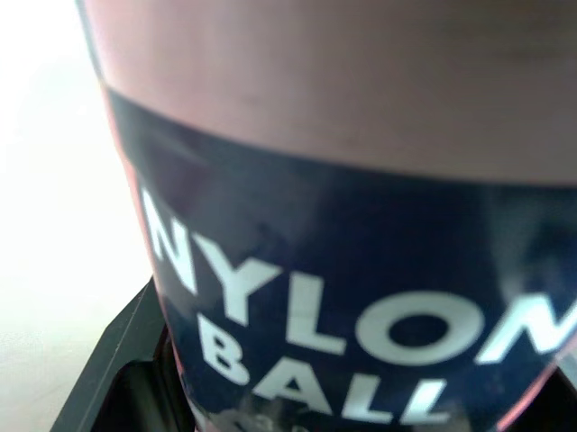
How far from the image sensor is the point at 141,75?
0.148 feet

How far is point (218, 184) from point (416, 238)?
2.5 centimetres

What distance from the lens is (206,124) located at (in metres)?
0.043

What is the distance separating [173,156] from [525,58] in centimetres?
4.1

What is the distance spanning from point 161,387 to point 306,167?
0.156 feet

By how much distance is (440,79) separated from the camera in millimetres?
36

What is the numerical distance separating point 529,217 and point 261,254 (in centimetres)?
3.3

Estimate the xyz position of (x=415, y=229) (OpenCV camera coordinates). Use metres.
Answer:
(0.015, 0.001, 0.041)

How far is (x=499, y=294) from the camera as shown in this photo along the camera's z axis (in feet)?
0.149

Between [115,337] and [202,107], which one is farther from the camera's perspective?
[115,337]

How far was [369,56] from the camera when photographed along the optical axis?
1.41 inches

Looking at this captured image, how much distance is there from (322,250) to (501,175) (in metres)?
0.022

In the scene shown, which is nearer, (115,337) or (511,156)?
(511,156)

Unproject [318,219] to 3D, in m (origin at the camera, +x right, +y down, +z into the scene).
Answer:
(0.004, 0.000, 0.043)

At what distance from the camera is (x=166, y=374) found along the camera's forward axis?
6.1 centimetres

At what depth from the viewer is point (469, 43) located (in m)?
0.034

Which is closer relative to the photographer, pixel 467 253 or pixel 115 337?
pixel 467 253

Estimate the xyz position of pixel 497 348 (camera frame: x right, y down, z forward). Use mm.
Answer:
(30, 19, 51)

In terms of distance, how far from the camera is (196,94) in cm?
4.2

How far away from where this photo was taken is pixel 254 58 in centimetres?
3.9
